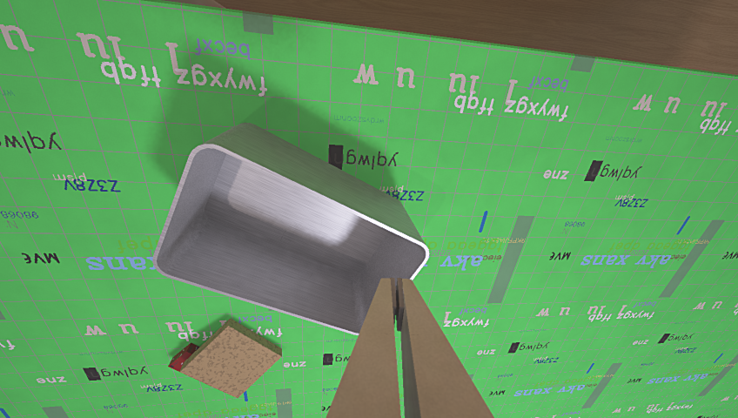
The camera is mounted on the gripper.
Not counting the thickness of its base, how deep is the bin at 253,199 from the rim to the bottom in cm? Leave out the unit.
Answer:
8.7
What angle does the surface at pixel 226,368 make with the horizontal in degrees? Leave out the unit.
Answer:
11
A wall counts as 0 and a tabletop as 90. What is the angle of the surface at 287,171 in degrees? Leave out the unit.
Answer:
0
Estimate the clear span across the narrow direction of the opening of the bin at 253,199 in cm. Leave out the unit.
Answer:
10.9
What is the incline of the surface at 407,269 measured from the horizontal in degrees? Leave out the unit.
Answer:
90
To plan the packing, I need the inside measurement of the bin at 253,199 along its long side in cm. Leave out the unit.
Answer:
18.5
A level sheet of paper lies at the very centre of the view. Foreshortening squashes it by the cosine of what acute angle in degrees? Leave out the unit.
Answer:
27
